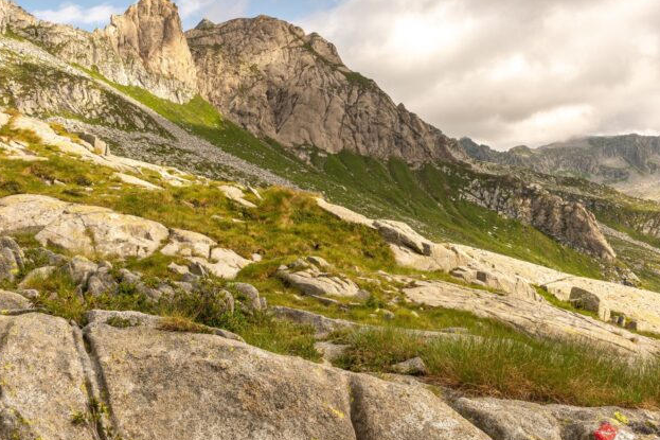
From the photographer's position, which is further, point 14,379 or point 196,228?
point 196,228

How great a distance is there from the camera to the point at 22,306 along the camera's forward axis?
32.8 ft

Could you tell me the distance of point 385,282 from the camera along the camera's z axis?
949 inches

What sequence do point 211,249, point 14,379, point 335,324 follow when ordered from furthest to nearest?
1. point 211,249
2. point 335,324
3. point 14,379

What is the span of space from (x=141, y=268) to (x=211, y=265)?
10.3ft

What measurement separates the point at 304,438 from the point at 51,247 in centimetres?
2001

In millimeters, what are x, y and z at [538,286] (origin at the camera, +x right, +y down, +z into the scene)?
(18005, 5587, 39401)

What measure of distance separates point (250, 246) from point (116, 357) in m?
18.9

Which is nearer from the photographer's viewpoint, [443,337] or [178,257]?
[443,337]

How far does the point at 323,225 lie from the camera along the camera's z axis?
32084 millimetres

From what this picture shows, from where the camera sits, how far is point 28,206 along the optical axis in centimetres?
2523

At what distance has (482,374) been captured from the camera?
8.83 m

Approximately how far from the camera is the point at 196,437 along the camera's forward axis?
6.64 metres

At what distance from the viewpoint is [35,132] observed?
165 ft

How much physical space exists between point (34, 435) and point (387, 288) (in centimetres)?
1842

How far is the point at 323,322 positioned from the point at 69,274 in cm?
958

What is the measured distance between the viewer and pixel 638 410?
8.13 meters

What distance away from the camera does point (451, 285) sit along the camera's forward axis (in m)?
25.8

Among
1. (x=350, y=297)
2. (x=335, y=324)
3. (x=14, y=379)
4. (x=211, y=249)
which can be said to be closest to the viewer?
(x=14, y=379)

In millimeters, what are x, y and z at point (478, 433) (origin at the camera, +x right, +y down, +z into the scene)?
(2284, 3243, 7296)

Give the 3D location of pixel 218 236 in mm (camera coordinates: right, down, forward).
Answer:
(-6697, 918, 26880)

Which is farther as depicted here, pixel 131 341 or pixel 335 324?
pixel 335 324

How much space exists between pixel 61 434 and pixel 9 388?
1.07 m
